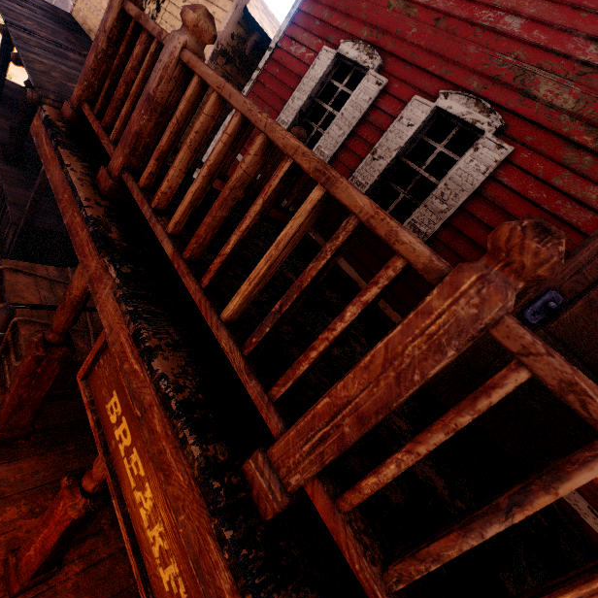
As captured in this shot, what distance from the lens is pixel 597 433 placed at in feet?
2.14

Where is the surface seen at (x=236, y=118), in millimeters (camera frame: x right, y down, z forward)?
(-266, -768, 1336)

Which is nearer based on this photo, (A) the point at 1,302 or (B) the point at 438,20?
(B) the point at 438,20

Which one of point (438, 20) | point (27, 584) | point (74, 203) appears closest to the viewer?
point (74, 203)

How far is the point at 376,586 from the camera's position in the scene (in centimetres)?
81

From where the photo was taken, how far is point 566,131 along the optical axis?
124 inches

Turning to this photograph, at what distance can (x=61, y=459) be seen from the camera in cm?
409

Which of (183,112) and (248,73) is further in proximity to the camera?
(248,73)

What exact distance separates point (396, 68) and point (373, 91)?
0.40 m

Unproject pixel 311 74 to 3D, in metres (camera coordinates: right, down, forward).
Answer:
(0.20, -3.66, 5.09)

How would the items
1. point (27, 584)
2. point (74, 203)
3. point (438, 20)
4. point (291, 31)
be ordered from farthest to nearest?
1. point (291, 31)
2. point (438, 20)
3. point (27, 584)
4. point (74, 203)

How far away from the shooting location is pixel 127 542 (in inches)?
49.9

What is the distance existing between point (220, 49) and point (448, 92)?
17.1 ft

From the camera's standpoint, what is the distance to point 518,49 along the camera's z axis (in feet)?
11.4

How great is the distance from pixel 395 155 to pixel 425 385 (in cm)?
303

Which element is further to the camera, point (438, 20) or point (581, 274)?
point (438, 20)

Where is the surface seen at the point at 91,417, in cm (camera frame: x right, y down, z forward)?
(-102, 58, 153)

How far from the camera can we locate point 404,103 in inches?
165

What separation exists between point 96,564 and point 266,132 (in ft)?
16.0

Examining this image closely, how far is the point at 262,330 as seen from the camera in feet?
3.73

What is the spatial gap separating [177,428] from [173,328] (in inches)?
18.8

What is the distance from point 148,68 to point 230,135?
0.99m

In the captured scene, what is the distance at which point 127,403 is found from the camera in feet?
4.60
